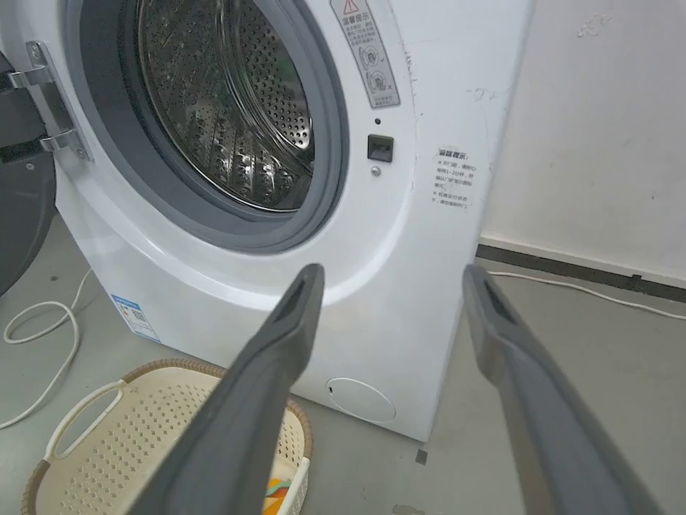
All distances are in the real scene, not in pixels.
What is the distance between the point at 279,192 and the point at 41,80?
28.7 centimetres

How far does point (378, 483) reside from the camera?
1.710ft

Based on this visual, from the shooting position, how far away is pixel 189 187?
0.52m

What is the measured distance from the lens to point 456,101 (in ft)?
0.76

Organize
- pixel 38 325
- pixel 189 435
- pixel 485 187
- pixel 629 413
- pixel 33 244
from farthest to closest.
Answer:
1. pixel 38 325
2. pixel 629 413
3. pixel 33 244
4. pixel 485 187
5. pixel 189 435

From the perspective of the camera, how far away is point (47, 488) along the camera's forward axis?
1.420 ft

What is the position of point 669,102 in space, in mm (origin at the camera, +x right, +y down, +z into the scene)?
(586, -280, 548)

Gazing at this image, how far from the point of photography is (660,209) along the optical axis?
2.104ft

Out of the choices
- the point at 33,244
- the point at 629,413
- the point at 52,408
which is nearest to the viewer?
the point at 33,244

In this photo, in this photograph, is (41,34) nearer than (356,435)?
Yes

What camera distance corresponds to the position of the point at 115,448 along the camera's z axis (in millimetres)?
507

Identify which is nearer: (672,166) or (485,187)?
(485,187)

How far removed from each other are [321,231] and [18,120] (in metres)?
0.36

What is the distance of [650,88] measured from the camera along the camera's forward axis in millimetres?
552

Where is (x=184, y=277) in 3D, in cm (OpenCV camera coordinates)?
(-22.7, 2.9, 52.9)

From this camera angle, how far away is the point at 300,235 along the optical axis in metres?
0.40

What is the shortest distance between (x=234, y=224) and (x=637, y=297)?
0.88 metres

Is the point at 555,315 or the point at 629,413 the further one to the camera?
the point at 555,315

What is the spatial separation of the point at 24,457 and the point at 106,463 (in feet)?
0.75

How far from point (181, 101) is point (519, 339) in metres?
0.52

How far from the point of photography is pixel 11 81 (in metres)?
0.40

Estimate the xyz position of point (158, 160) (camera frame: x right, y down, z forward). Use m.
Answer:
(-0.246, -0.130, 0.494)
